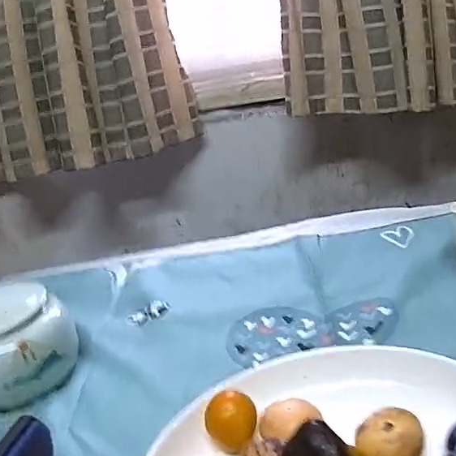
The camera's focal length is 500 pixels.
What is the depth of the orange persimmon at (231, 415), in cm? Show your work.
Actual span ≈ 4.0 cm
Endpoints: (217, 445), (243, 393)
Span in pixels = sqrt((243 - 217)^2 + (445 - 393)^2) = 58 px
Depth = focal length * actual span / span in pixels = 500 * 4.0 / 58 = 34.5 cm
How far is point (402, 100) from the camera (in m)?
0.916
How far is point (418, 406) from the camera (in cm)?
34.0
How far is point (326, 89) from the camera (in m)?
0.968
